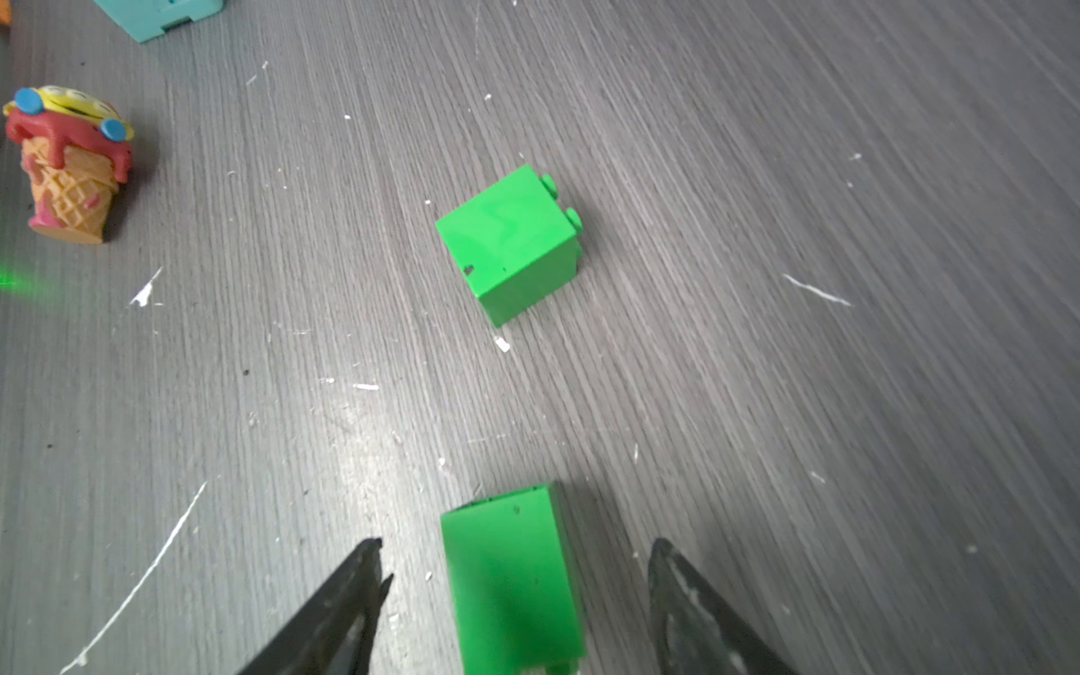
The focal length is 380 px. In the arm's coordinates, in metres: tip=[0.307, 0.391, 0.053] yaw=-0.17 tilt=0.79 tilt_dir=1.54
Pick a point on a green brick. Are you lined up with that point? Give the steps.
Green brick: at (513, 583)
Where the gripper would land if lowered vertically: (525, 552)
Offset right in the picture ≈ -0.004 m
Offset up in the picture ≈ -0.007 m
Picture right, in the arm's axes = (cos(yaw), sin(yaw)) = (cos(-0.17), sin(-0.17)) = (0.986, -0.169)
Picture up, in the arm's axes = (-sin(yaw), cos(yaw)) = (0.169, 0.986)
Move = offset right × picture right + offset up × picture up = -0.004 × (0.986, -0.169) + (-0.007) × (0.169, 0.986) = (-0.005, -0.006) m
Target = tip + move = (0.307, 0.391) + (-0.005, -0.006) = (0.302, 0.385) m
Distance to move = √((-0.005)² + (-0.006)²) = 0.008 m
Lined up (within 0.02 m)? 0.008 < 0.02, so yes
